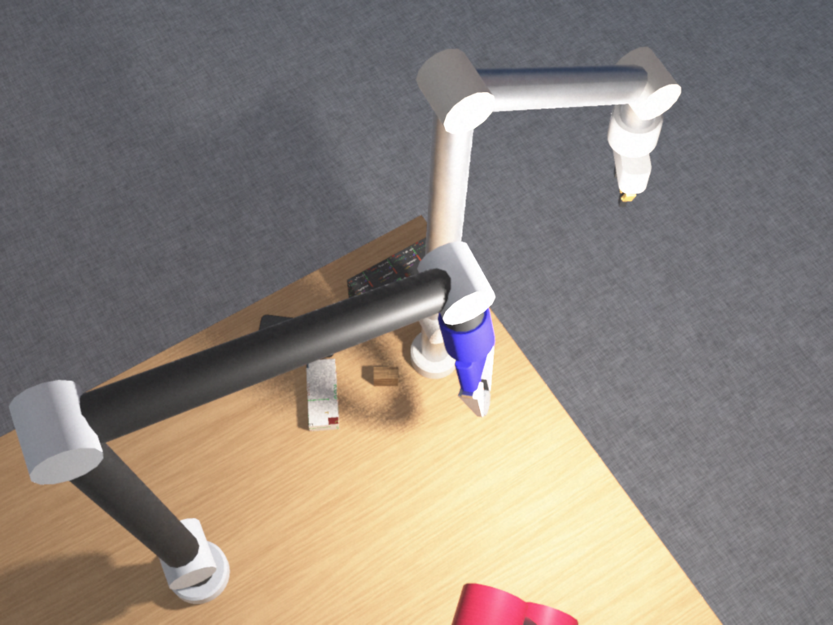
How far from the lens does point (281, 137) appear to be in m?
3.187

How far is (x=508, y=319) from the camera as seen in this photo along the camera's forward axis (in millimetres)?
2917

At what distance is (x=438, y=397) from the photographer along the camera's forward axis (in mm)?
1822

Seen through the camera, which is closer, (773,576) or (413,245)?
(413,245)

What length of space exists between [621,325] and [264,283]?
1.015m

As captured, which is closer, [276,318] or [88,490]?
[88,490]

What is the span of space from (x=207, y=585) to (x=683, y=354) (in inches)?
65.64

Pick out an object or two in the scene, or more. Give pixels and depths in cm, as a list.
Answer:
- box [322, 395]: 179.2 cm

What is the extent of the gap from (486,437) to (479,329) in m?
0.458

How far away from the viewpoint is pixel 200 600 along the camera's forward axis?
5.371ft

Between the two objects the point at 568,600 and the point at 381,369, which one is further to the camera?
the point at 381,369

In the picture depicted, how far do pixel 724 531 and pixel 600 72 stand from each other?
1.689 meters

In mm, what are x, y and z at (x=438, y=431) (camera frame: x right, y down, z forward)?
(39, 206, 1794)

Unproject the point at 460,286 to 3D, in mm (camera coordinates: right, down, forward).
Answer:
(55, -32, 1296)

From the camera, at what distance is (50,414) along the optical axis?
102.5 cm

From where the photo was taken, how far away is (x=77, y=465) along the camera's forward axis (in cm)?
104.8

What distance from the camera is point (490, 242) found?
3.030 m

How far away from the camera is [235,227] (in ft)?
9.979
